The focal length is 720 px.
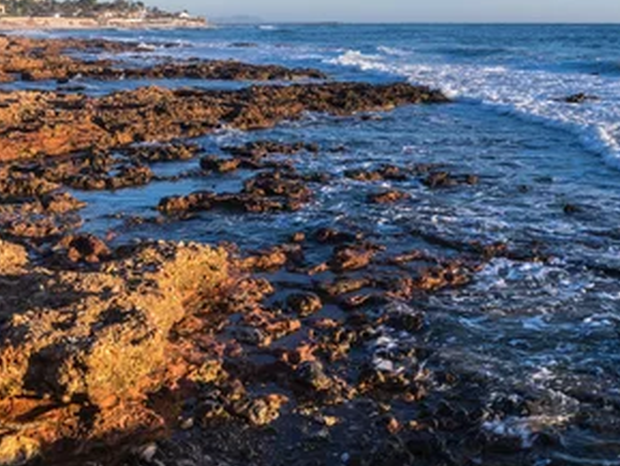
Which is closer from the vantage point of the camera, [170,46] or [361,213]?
[361,213]

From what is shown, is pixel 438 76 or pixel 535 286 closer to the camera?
pixel 535 286

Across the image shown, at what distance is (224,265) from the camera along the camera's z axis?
7959 mm

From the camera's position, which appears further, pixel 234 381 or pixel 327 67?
pixel 327 67

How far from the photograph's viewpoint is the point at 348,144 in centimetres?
1686

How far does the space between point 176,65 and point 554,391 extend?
111ft

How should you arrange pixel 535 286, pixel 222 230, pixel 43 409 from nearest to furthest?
1. pixel 43 409
2. pixel 535 286
3. pixel 222 230

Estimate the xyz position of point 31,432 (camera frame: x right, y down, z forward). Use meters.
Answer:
(-1.83, 1.30, 5.14)

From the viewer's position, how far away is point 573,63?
41.9 m

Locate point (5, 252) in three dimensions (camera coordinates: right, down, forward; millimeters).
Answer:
(-3056, 169, 7656)

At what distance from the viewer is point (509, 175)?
13419 mm

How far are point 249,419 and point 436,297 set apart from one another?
2998mm

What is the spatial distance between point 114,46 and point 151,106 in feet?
124

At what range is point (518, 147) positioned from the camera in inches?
643

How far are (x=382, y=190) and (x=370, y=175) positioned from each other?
3.81ft

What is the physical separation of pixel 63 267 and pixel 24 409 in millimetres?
2948

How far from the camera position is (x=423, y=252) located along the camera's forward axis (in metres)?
9.01

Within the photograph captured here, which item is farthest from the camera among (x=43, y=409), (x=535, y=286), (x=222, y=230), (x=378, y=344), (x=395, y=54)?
(x=395, y=54)

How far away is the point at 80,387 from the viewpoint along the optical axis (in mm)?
5361

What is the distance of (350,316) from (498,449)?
2.48m

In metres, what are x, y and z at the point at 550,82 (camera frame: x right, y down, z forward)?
(10.91, -6.80, 31.62)

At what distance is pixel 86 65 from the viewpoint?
34.7 m

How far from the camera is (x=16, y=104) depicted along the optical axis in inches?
744
